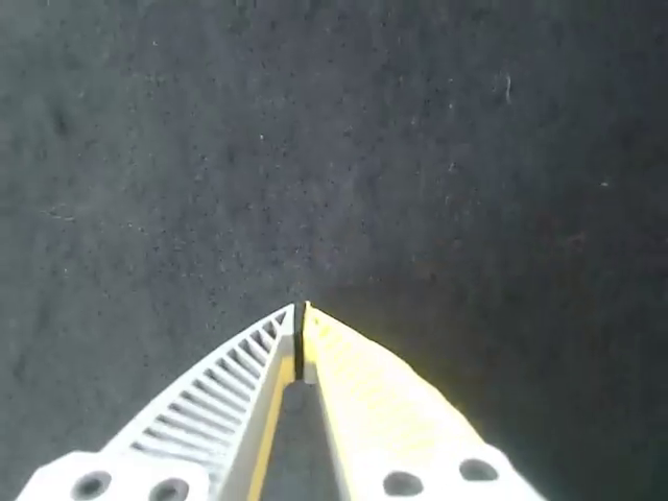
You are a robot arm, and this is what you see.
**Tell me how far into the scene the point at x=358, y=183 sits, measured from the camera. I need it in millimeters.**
The camera is 149 mm from the point at x=358, y=183.

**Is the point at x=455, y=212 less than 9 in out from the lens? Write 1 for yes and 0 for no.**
1

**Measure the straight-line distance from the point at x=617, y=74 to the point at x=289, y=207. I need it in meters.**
Somewhere around 0.104 m.

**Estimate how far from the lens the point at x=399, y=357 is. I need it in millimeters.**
Roughly 140 mm.

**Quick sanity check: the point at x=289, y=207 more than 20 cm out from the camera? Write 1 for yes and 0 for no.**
0

